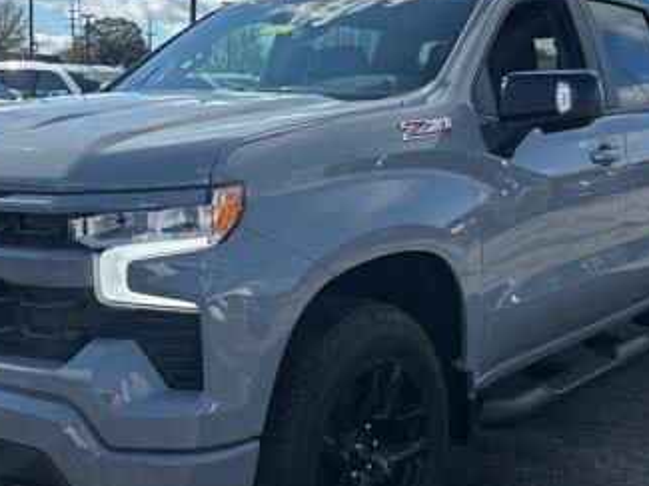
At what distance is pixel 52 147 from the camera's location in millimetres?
2616

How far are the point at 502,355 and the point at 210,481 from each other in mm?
1476

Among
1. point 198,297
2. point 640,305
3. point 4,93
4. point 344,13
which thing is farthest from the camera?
point 4,93

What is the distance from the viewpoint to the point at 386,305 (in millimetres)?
3035

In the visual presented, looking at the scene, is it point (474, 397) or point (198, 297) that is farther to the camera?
point (474, 397)

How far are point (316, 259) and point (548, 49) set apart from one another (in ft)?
6.41

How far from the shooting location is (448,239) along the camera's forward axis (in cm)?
317

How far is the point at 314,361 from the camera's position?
268cm

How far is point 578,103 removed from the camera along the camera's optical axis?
134 inches

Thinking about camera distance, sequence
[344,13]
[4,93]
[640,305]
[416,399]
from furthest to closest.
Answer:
1. [4,93]
2. [640,305]
3. [344,13]
4. [416,399]

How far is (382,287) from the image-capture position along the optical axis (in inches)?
127

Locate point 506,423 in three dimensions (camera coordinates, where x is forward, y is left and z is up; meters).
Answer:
(3.56, -0.61, -0.61)

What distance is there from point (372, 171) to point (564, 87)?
0.82m

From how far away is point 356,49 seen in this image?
3799mm

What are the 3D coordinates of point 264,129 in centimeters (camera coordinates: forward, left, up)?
(277, 16, 31)

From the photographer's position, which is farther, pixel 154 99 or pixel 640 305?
pixel 640 305

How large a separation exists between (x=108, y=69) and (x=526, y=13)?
15117 mm

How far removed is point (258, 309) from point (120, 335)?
337 mm

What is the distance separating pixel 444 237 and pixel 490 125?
53 centimetres

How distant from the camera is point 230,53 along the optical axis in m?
4.19

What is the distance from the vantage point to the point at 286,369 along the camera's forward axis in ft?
8.74

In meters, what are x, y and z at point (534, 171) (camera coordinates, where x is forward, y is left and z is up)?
(3.65, -0.72, 0.25)

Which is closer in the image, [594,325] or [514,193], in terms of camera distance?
[514,193]
